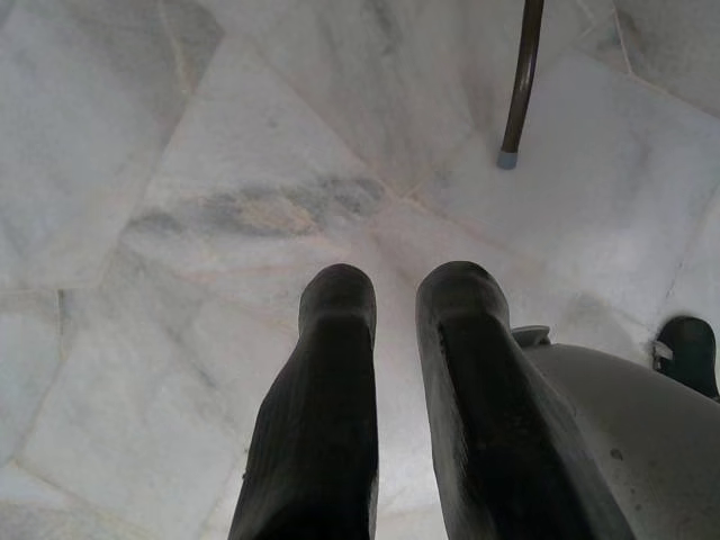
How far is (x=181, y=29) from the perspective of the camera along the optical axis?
64.7 cm

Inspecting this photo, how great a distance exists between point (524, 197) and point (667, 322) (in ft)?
0.806

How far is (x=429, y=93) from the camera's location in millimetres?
608

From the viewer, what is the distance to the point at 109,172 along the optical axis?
0.661m

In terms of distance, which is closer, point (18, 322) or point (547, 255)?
point (547, 255)

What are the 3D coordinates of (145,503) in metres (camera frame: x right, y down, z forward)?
(-0.319, 0.344, 0.662)

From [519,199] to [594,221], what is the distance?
10.1 centimetres

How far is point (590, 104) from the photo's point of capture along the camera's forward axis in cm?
58.9

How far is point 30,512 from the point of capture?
26.76 inches

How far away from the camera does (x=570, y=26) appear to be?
1.936 ft

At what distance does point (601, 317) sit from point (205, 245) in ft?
1.796

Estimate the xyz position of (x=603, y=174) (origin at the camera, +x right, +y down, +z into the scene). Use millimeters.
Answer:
(313, -122, 589)

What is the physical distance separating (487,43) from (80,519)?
2.934 ft

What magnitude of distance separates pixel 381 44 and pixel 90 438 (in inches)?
27.73

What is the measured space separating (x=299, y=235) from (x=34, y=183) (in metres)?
0.414

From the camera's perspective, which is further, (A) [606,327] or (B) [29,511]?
(B) [29,511]

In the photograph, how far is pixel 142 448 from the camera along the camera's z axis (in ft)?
2.169

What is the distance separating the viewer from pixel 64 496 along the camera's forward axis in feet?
2.213

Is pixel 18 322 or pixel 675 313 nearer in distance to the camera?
pixel 675 313

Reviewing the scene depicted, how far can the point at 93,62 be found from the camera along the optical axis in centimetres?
66.5

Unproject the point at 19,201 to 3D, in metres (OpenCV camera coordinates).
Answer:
(-0.515, -0.101, 0.677)
